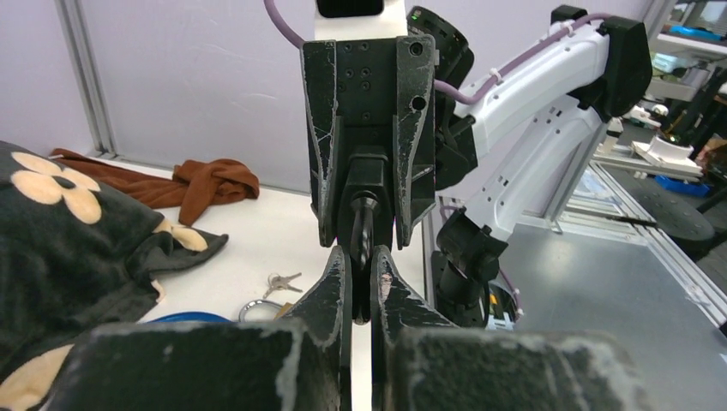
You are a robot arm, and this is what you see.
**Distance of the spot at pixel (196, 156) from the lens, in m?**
Close to 0.830 metres.

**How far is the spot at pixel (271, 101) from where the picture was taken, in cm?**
Looks like 75.0 centimetres.

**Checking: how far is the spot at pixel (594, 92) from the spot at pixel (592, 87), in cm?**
Somewhere around 0.5 centimetres.

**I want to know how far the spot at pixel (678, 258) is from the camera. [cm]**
I'd say 79.1 centimetres.

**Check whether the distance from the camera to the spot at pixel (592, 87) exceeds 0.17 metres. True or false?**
True

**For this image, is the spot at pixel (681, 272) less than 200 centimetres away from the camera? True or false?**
True

